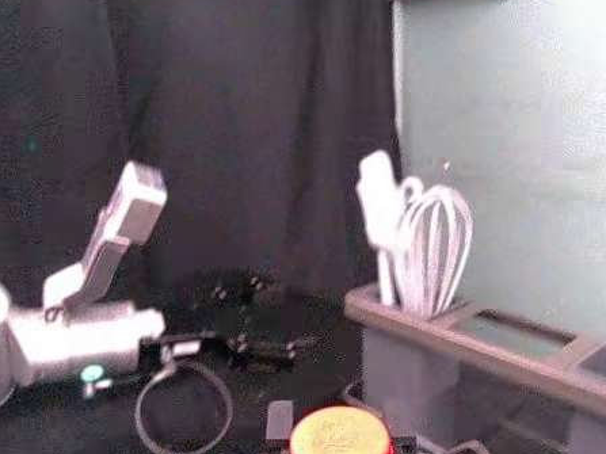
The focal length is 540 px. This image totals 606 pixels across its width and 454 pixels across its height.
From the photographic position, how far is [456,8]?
880 mm

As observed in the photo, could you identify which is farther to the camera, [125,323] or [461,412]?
[461,412]

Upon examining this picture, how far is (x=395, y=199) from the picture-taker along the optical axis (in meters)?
0.373

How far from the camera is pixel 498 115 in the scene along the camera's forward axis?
866 millimetres

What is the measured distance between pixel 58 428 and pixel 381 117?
2.351ft

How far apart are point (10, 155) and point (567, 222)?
829mm

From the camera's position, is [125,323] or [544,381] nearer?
[544,381]

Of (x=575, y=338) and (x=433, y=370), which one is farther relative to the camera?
(x=433, y=370)

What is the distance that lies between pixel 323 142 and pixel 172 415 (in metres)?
0.582

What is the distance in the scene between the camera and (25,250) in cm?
79.1

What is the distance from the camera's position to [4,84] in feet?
2.390

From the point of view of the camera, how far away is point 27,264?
798 millimetres

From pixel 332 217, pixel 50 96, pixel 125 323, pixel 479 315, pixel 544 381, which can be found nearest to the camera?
pixel 544 381

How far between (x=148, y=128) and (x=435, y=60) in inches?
19.79

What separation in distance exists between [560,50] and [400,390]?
62.8 cm

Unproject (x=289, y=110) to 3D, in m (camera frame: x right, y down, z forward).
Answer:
(-0.024, -0.204, 0.934)

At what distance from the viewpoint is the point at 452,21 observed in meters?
0.891

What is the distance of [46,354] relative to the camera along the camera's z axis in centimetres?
39.3

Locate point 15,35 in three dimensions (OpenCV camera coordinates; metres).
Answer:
(-0.394, -0.262, 0.722)

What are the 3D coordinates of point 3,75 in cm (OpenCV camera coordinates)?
(-41.2, -20.9, 72.6)

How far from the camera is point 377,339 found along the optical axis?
0.383 metres

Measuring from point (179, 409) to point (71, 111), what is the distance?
1.560 ft

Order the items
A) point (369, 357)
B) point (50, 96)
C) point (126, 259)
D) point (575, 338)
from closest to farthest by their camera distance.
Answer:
point (575, 338)
point (369, 357)
point (50, 96)
point (126, 259)
